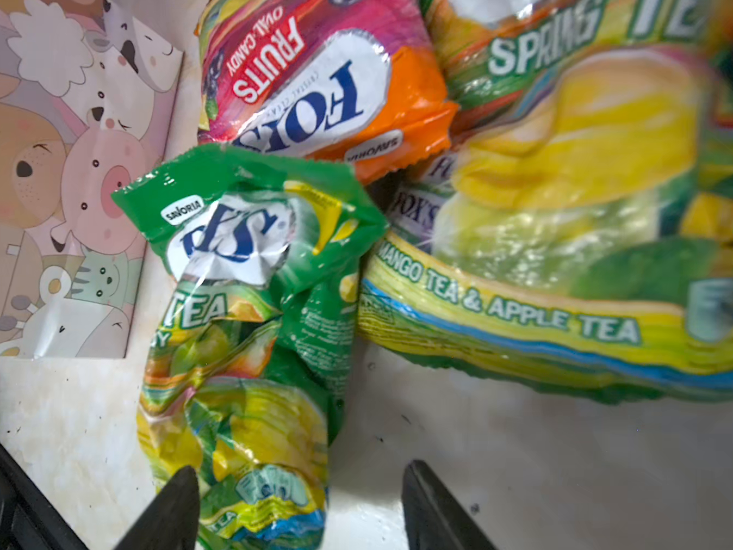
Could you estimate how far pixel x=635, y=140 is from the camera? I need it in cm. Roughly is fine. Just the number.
8
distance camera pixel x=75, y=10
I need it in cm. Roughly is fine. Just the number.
17
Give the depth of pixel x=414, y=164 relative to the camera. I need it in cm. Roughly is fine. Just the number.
12
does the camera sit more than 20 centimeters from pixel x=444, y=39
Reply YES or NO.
NO
